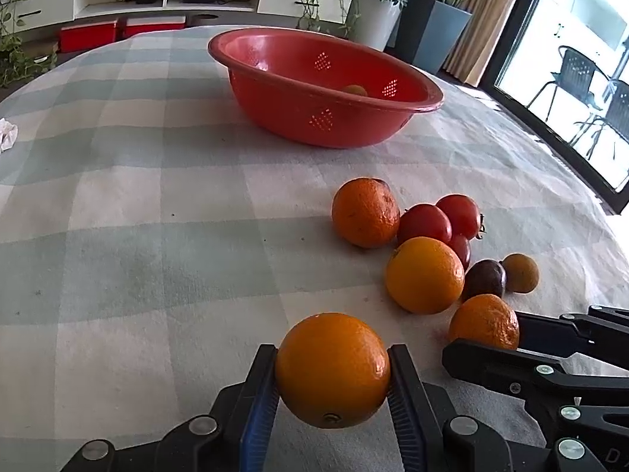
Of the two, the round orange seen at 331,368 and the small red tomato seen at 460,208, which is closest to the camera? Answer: The closer one is the round orange.
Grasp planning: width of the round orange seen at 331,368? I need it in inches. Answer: About 1.3 inches.
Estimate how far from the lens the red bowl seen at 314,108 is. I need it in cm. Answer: 22.4 centimetres, roughly.
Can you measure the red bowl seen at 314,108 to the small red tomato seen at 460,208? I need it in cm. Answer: Straight line: 11.3 centimetres.
